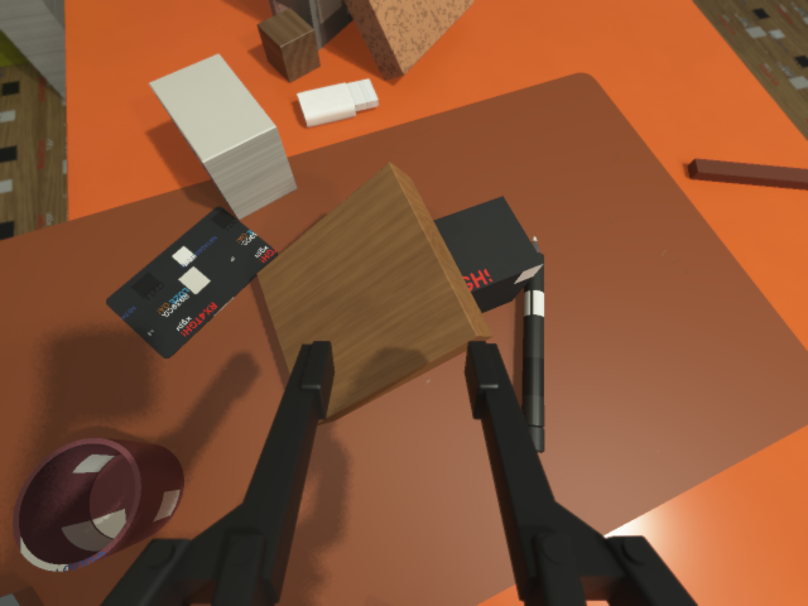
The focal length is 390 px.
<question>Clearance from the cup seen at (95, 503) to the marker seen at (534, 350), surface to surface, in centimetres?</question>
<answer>About 16.9 cm</answer>
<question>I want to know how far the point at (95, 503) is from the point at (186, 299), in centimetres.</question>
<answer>About 10.7 cm</answer>
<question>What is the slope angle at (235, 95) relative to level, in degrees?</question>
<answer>About 0 deg</answer>
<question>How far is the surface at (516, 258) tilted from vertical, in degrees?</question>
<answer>About 90 deg</answer>
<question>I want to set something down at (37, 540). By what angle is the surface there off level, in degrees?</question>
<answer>About 89 deg</answer>
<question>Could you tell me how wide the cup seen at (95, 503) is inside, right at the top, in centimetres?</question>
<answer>About 4.3 cm</answer>
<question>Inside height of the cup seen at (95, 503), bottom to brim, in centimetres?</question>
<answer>About 3.6 cm</answer>
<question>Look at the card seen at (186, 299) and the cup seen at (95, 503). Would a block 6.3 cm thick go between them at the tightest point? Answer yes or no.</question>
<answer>No</answer>
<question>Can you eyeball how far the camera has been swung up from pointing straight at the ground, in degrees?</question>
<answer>About 21 deg</answer>
